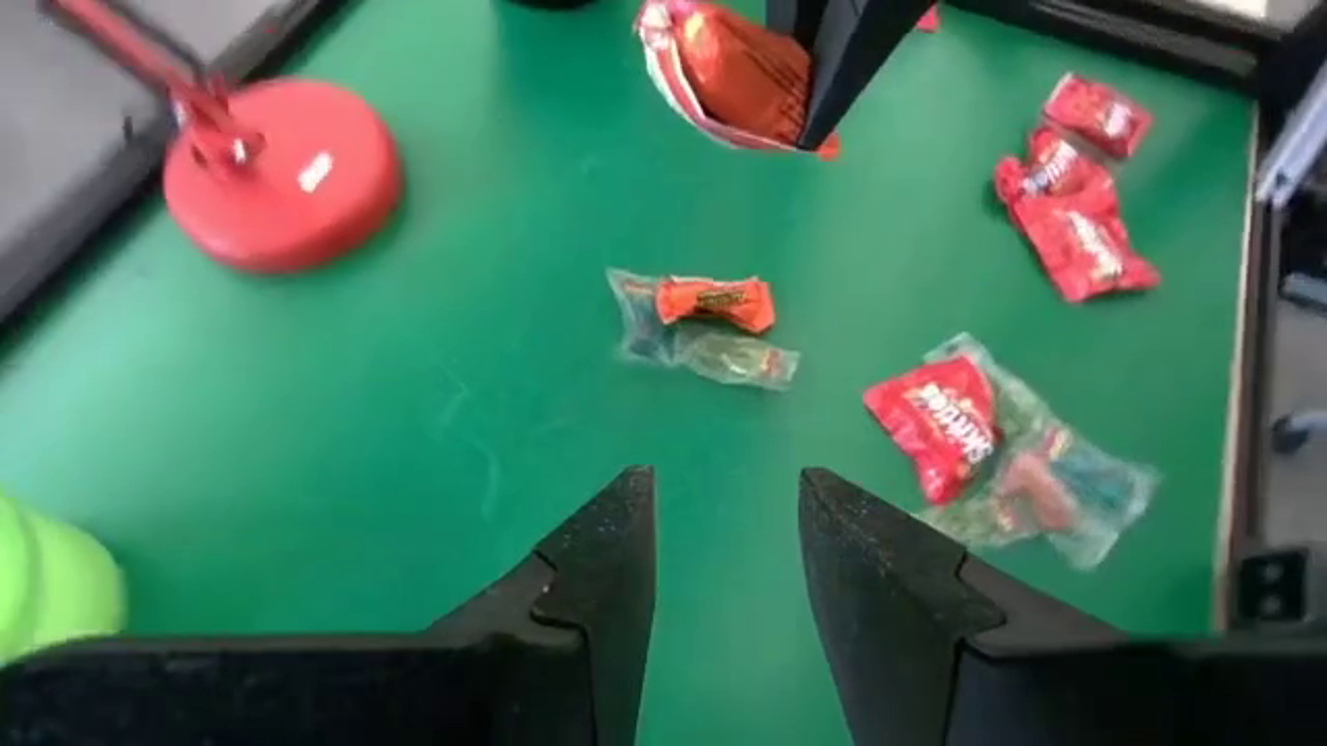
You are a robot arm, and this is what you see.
<question>Were the photo printed and hung upside down on a wall, which of the orange candy wrapper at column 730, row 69 or the orange-red candy packet at column 693, row 297 would be seen nearer the floor?
(a) the orange-red candy packet (b) the orange candy wrapper</question>
<answer>b</answer>
<question>Scanning the image right to left, which of the orange candy wrapper or the red candy at column 934, row 405 would the arm reach last?
(a) the orange candy wrapper (b) the red candy</question>
<answer>a</answer>
<question>To shrink the gap between the red candy at column 934, row 405 and the orange candy wrapper, which way in the picture should the red candy at column 934, row 405 be slid, left or right?
(a) left (b) right</question>
<answer>a</answer>
<question>In top-left-origin pixel coordinates, would checking whether the y of the orange-red candy packet at column 693, row 297 exceeds the y of the orange candy wrapper return true?
(a) no (b) yes</question>
<answer>b</answer>
<question>Someone says the orange-red candy packet at column 693, row 297 is nearer to the camera than the orange candy wrapper. Are they right?
(a) no (b) yes</question>
<answer>a</answer>
